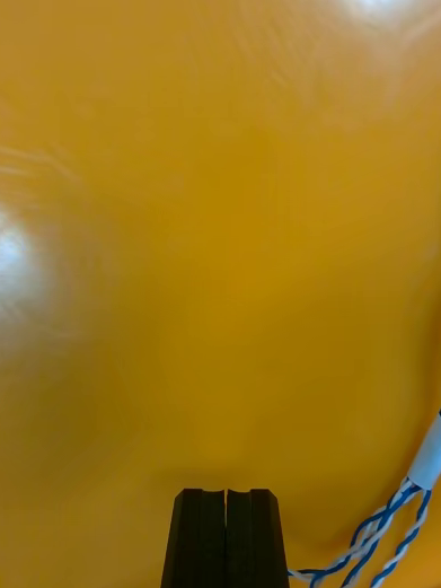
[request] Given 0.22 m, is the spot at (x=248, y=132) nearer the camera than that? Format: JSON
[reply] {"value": true}
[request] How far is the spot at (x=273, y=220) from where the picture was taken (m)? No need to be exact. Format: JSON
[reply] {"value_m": 0.10}
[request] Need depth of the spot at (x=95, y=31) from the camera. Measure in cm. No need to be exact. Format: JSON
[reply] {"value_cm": 9}
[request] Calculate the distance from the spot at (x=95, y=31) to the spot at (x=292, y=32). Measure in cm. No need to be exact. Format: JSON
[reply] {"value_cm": 4}
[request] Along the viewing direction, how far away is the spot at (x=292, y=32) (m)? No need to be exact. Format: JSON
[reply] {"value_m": 0.09}
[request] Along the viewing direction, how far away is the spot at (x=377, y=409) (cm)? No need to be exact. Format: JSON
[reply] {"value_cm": 11}
